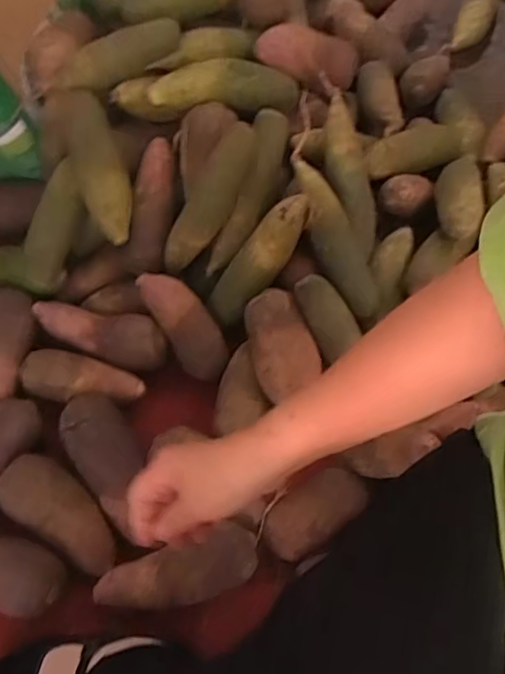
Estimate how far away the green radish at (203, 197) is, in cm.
74.6
